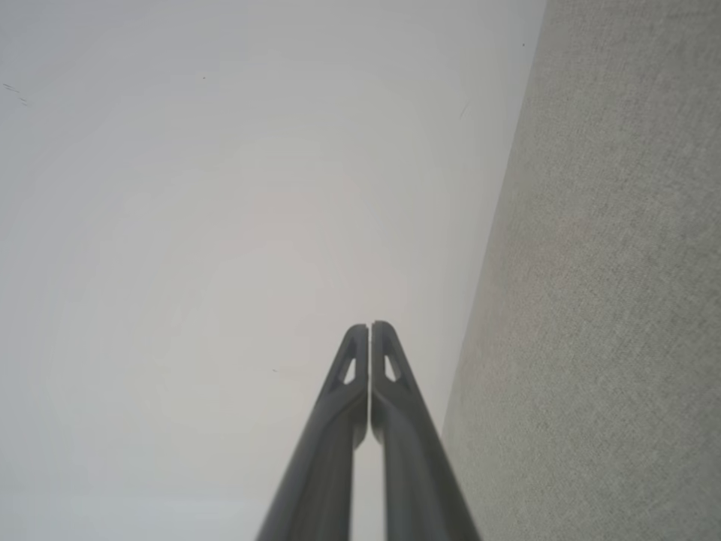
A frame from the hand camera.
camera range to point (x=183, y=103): 0.462 m.
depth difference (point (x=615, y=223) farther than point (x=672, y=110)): 0.036 m.
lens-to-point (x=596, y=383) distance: 0.204 m.
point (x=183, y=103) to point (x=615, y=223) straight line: 0.482 m.
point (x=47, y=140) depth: 0.464 m.
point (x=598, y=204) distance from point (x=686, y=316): 0.081 m.
